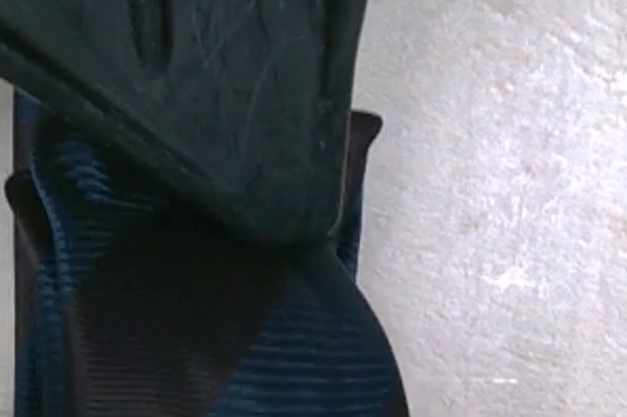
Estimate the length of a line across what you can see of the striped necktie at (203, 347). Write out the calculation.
Real span ≈ 4.9 cm
Edges: (18, 353), (388, 342)
Span in the image = √((388 − 18)² + (353 − 342)²) = 370 px
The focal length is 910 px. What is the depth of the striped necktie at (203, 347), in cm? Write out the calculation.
Depth = focal length × real span ÷ span in the image = 910 × 4.9 ÷ 370 = 12.1 cm
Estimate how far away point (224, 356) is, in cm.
11.6
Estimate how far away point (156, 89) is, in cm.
10.0
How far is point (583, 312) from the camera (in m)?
0.159
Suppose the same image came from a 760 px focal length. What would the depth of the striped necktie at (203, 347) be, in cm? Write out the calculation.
Depth = focal length × real span ÷ span in the image = 760 × 4.9 ÷ 370 = 10.1 cm
